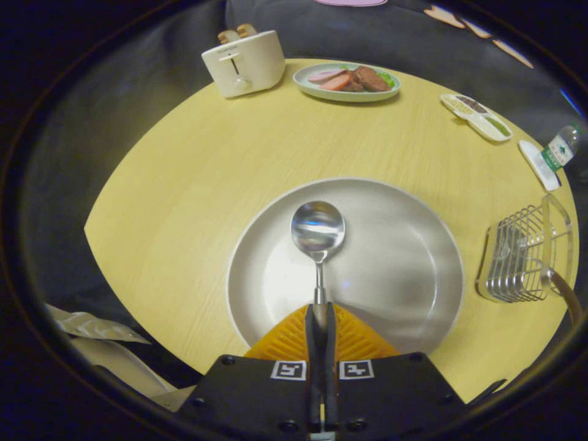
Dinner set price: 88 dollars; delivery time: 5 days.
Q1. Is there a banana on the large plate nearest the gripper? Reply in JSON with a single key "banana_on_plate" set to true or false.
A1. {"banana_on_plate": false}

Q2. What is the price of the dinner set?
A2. The dinner set costs 88 dollars.

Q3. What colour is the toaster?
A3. White or cream

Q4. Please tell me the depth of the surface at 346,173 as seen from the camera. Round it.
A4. 9 in.

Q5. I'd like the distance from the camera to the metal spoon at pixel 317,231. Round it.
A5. 7 in.

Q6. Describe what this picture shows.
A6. A gripper holds a utensil over a big plate on a table, with several food and kitchen items set around it.

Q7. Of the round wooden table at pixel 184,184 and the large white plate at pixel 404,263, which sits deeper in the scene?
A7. The round wooden table.

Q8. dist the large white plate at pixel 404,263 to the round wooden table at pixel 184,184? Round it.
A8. 12 in.

